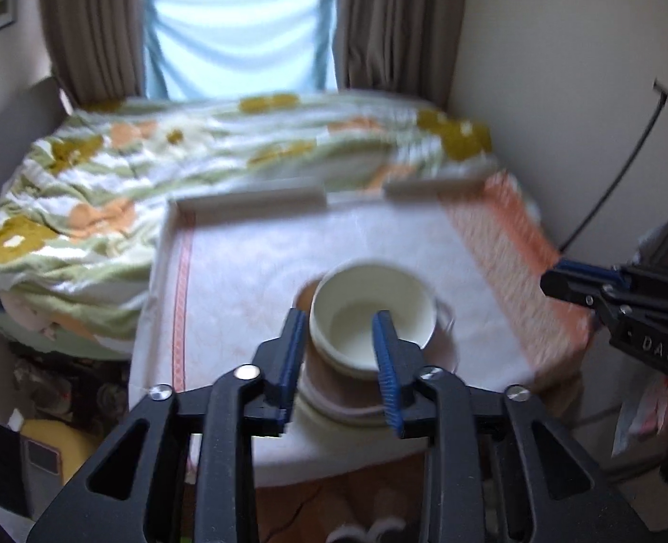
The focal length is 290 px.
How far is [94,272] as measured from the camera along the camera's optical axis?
0.478 m

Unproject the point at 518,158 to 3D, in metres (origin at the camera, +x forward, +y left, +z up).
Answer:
(0.951, -0.748, 0.443)

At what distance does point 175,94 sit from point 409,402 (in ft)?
5.475

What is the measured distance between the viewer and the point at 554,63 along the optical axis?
0.604 m

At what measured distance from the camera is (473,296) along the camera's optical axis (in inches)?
15.38

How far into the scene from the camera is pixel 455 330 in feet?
1.172

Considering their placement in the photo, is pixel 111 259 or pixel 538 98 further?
pixel 538 98

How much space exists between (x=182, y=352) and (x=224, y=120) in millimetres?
928

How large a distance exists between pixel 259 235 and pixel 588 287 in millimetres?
400

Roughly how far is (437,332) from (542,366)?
218 mm

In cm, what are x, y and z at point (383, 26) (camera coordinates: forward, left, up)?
(97.1, -22.3, 110.1)

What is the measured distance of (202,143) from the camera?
85.2cm

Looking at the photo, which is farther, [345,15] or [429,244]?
[345,15]

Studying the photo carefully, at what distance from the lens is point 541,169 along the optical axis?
2.779 feet

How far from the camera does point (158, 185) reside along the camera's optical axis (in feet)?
2.425

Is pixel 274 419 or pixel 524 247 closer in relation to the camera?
pixel 274 419

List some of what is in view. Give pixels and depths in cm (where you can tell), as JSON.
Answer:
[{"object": "white bowl", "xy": [368, 312]}, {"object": "brown plate", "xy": [335, 384], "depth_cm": 24.2}, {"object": "table", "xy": [245, 257], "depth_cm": 39.7}, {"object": "floral quilt", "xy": [149, 181], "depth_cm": 74.7}, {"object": "cream plate", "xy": [321, 412]}]

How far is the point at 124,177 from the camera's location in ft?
2.408
